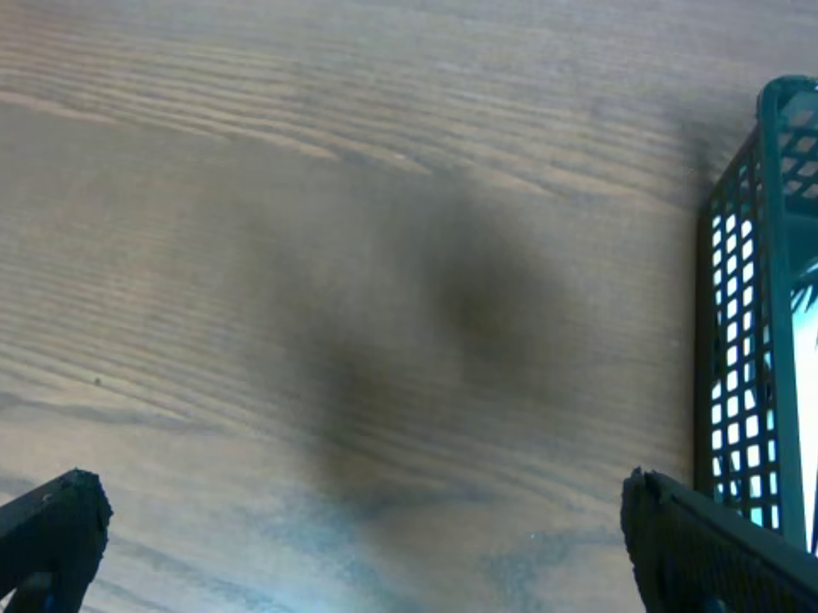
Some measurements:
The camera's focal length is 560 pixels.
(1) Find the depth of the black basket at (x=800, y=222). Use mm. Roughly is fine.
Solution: 318 millimeters
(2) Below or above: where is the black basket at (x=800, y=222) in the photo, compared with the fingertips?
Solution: above
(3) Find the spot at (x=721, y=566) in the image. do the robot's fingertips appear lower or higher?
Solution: higher
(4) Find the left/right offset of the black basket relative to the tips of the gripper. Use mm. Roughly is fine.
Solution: right: 256 millimeters
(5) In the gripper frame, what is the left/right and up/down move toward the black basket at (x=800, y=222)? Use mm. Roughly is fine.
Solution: right: 256 millimeters, down: 23 millimeters
